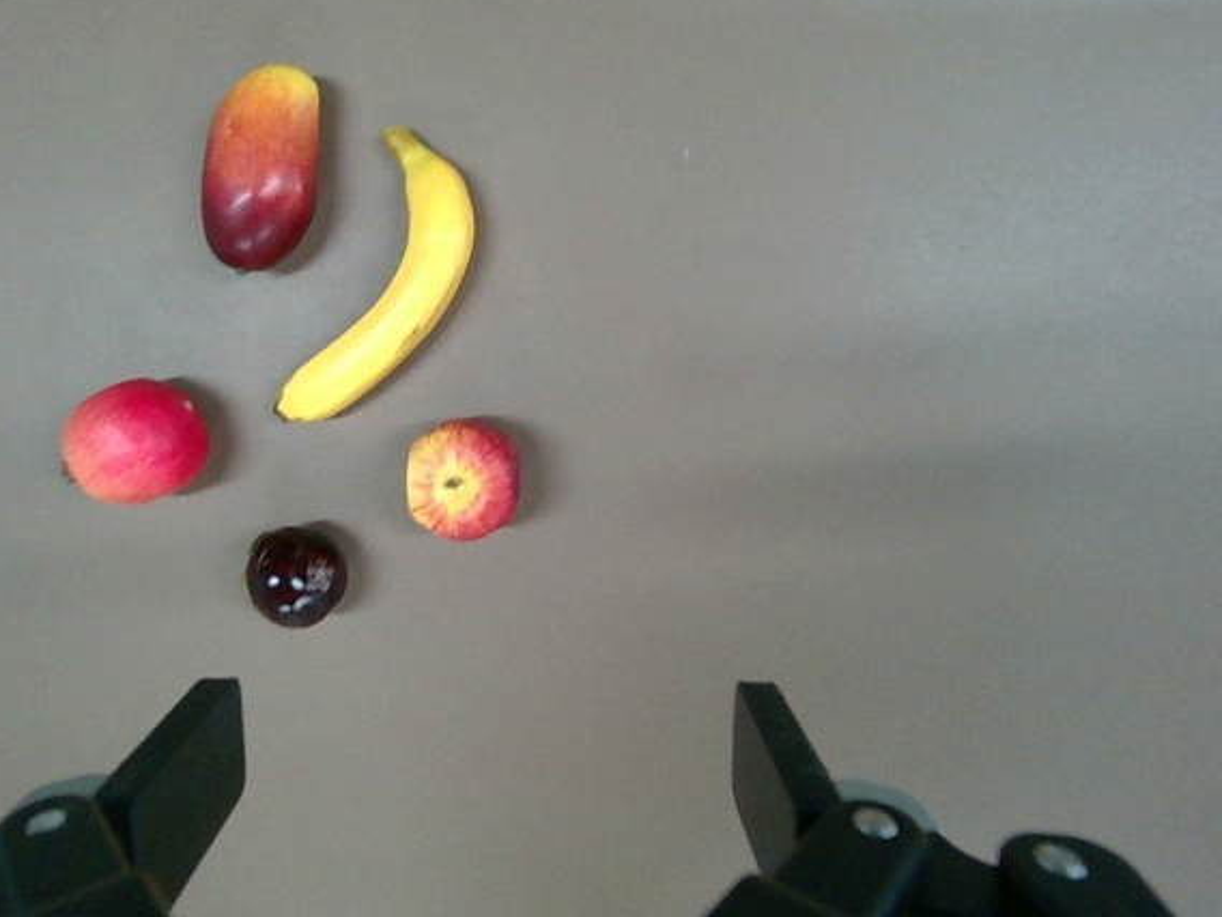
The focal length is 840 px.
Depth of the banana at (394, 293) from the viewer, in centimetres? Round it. I'd say 49 cm.
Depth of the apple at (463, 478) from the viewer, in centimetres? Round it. I'd say 47 cm.
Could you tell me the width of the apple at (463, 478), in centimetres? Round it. I'd say 6 cm.
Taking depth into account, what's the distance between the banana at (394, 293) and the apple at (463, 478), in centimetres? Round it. Roughly 12 cm in a straight line.
